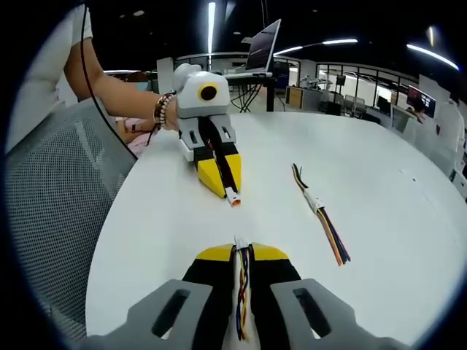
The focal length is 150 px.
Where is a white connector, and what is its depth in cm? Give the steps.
Location: (232, 196)
Opposite edges: (228, 187), (237, 205)
Apparent size = √((237 − 228)² + (205 − 187)²) = 20 px
Real size ≈ 2.3 cm
Depth = focal length × real size ÷ apparent size = 150 × 2.3 ÷ 20 = 17.2 cm
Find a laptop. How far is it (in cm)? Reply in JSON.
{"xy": [260, 55], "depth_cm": 49.0}
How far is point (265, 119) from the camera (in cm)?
45.3
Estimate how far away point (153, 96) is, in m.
0.245
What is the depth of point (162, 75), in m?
4.462
